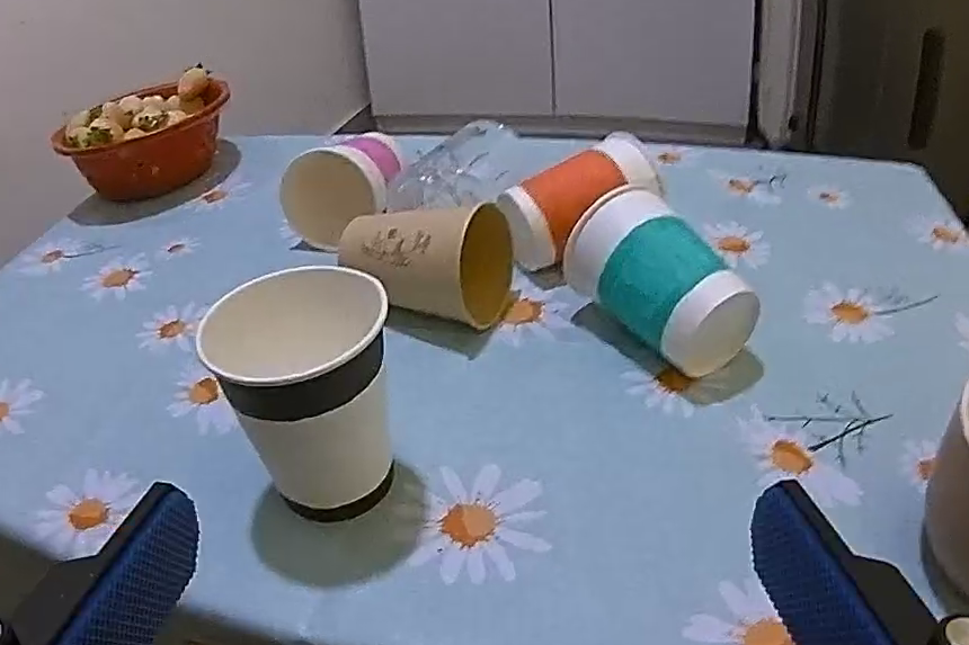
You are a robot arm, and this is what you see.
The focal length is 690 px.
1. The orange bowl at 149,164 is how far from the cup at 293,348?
15.2 inches
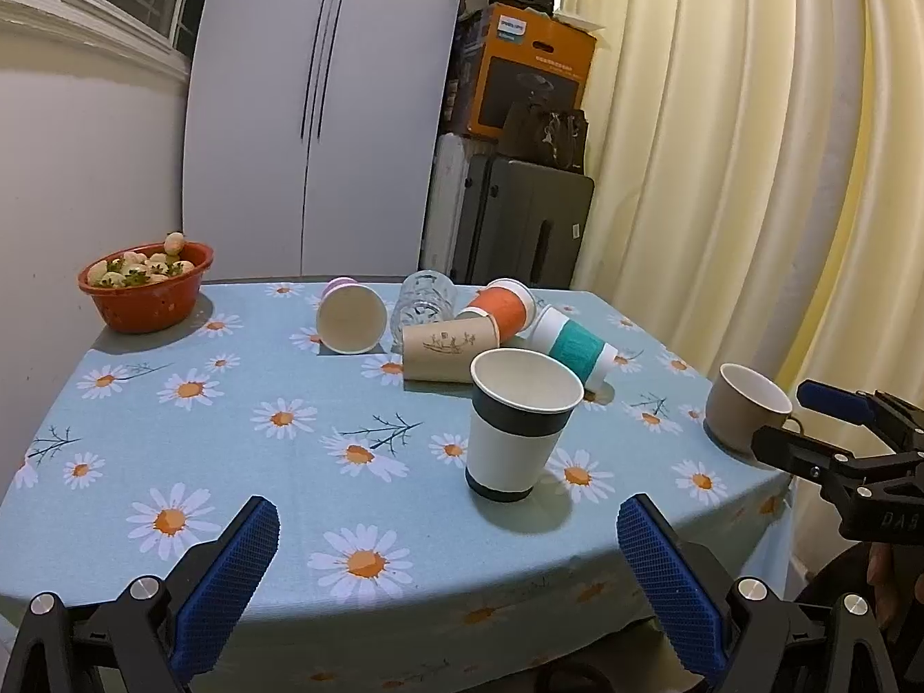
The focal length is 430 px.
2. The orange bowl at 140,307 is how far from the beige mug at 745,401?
25.4 inches
